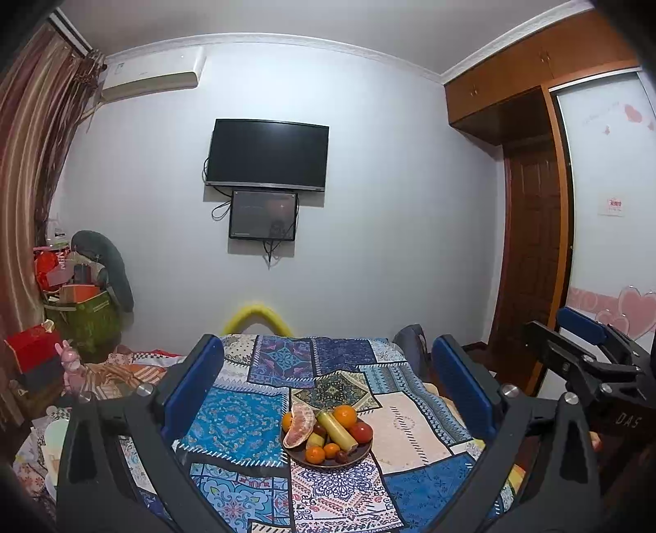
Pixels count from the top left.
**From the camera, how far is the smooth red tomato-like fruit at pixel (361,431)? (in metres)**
That's 0.43 m.

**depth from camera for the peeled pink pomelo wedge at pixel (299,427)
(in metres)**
Its depth is about 0.43 m.

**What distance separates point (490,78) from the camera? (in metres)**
1.14 m or so.

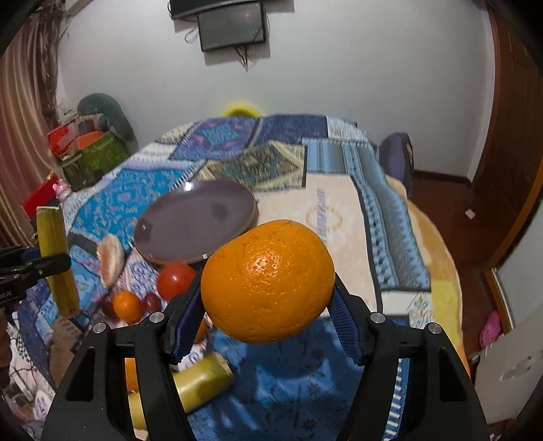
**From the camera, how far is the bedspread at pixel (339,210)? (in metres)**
That's 0.30 m.

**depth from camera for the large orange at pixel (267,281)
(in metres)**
Its depth is about 0.08 m.

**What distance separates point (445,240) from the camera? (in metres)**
0.94 m or so.

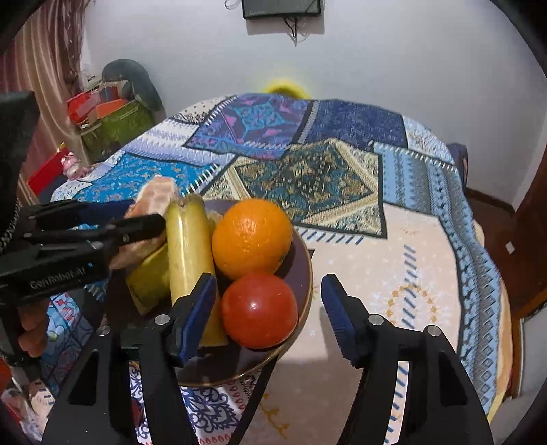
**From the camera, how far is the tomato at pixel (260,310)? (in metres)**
That's 0.11 m.

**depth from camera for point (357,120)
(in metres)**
Its depth is about 0.34 m.

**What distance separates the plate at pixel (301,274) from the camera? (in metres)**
0.16 m or so.

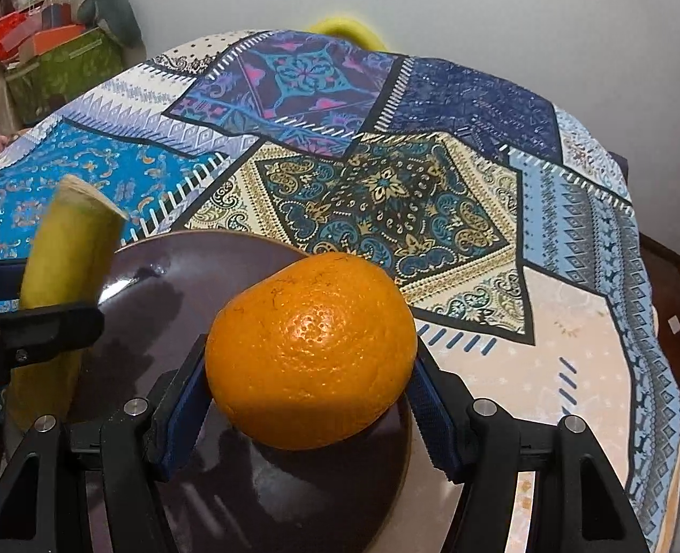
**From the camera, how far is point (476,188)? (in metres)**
That's 0.25 m.

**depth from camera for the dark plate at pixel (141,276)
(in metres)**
Its depth is about 0.16 m.

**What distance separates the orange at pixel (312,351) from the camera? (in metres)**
0.08 m or so.

